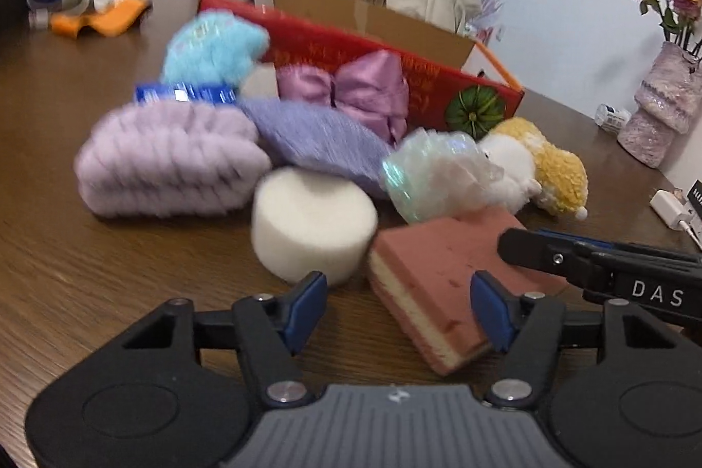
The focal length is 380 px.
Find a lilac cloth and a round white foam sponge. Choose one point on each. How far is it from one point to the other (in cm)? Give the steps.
Lilac cloth: at (164, 158), depth ≈ 15.4 cm
Round white foam sponge: at (312, 221), depth ≈ 17.3 cm
Difference across the image ≈ 7.5 cm
Depth difference = 17.3 - 15.4 = 1.9 cm
Straight-line distance = sqrt(difference across the image^2 + depth difference^2) = sqrt(7.5^2 + 1.9^2) = 7.7 cm
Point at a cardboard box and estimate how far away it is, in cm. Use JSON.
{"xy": [326, 30], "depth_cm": 31.5}
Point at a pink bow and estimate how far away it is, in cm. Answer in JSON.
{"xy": [369, 88], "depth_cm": 27.2}
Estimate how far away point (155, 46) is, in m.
0.328
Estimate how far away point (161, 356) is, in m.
0.061
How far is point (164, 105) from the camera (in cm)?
17.6
